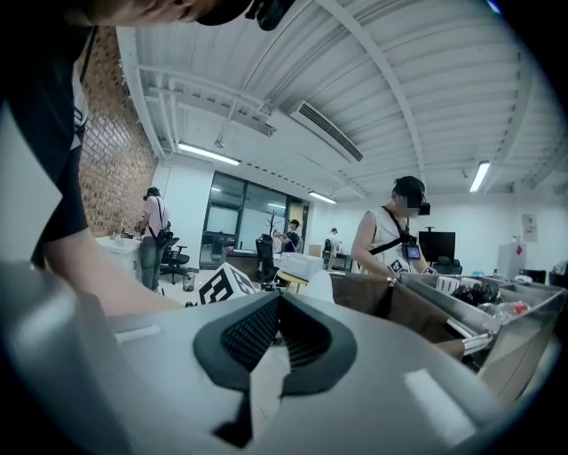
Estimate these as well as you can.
Question: What's the camera depth reading for point x=280, y=298?
a) 9.8 cm b) 17.9 cm
Answer: a)

Question: How far does point x=207, y=326 lie from the point of view of this shot?
a) 5.2 cm b) 2.7 cm c) 10.3 cm
Answer: a)

Question: Estimate, in the real 3D scene, the distance from point x=355, y=323 to point x=280, y=298.
a) 5.7 cm b) 12.5 cm
Answer: a)

Question: Checking: how far is point x=337, y=315 from point x=207, y=326?
a) 10.3 cm b) 7.4 cm
Answer: b)

